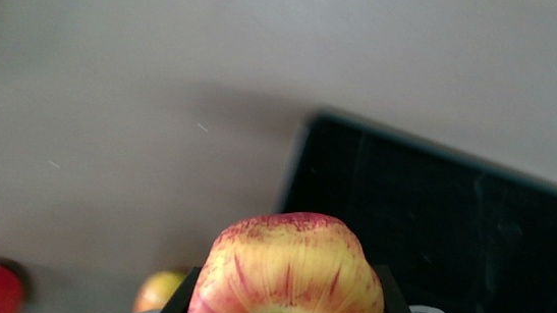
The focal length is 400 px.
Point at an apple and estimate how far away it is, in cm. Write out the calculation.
Location: (287, 298)
Edge pixels: (193, 293), (382, 293)
Span in pixels = 382 - 193 = 189 px
Physical span ≈ 6.2 cm
Distance = focal length · physical span / span in pixels = 400 · 6.2 / 189 = 13.1 cm
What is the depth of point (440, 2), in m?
0.339
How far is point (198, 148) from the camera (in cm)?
36.7
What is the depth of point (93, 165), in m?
0.369
